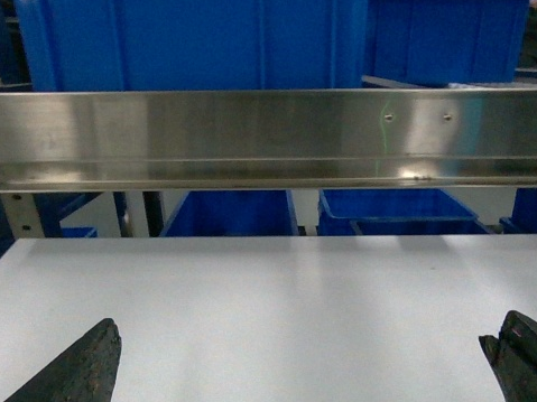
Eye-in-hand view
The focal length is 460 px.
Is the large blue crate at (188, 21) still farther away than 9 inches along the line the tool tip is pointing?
yep
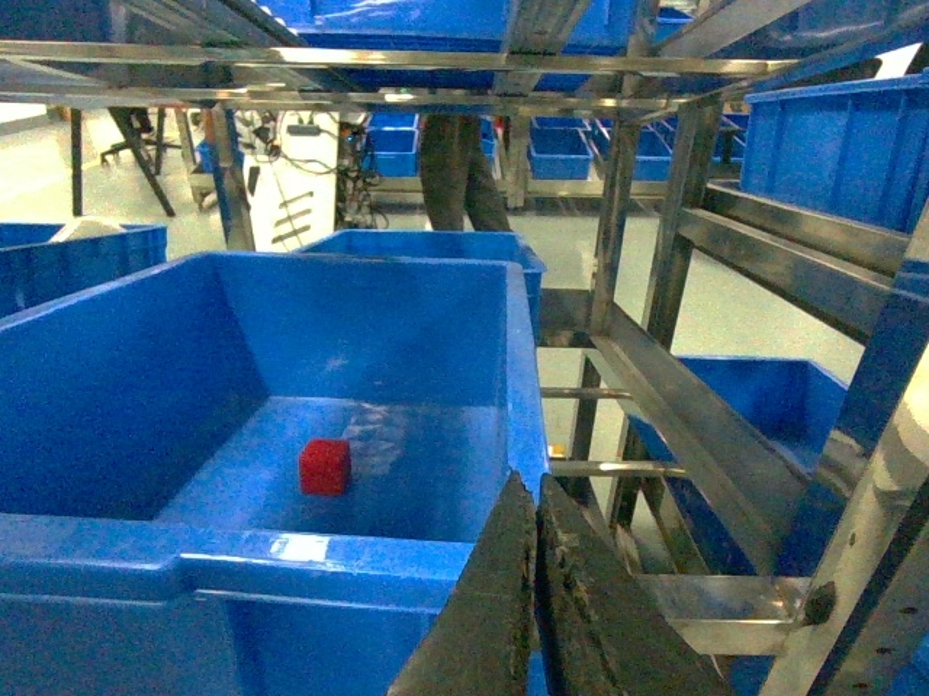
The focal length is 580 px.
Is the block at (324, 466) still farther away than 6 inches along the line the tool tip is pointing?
yep
